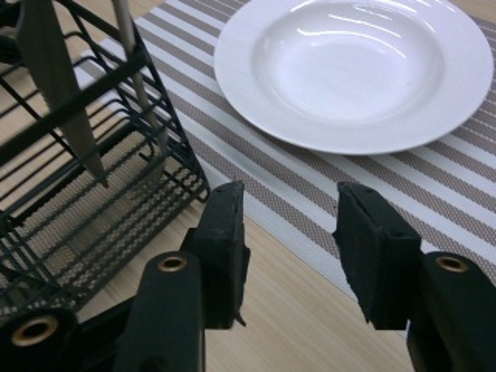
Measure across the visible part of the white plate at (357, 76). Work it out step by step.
True size ≈ 19.7 cm
Opposite edges: (217, 77), (492, 77)
Size in the image = 492 − 217 = 275 px
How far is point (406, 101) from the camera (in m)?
0.261
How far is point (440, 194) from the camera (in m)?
0.231
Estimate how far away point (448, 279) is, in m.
0.064
